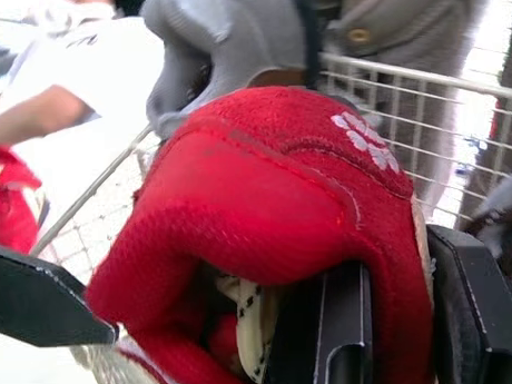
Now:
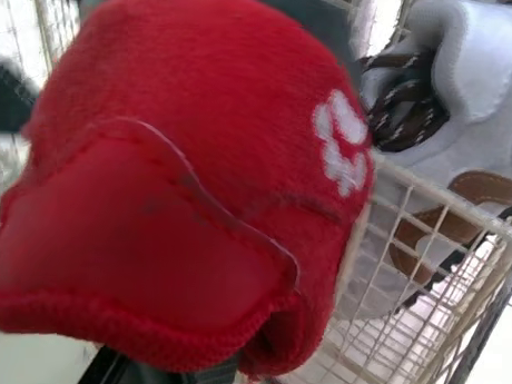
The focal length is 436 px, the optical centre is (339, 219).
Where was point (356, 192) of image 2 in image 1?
moved
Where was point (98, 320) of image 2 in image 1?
on the gripper
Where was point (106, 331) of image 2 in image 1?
on the gripper
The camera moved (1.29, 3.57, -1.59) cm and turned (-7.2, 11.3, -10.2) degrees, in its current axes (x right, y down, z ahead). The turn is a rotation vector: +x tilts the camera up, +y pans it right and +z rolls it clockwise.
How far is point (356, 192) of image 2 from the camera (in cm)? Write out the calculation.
Same point in image 1: it moved, so can't triangulate
Depth ≈ 10.2 cm
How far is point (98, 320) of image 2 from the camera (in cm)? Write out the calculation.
Same point in image 1: it moves with the camera, so can't triangulate
Depth ≈ 6.2 cm
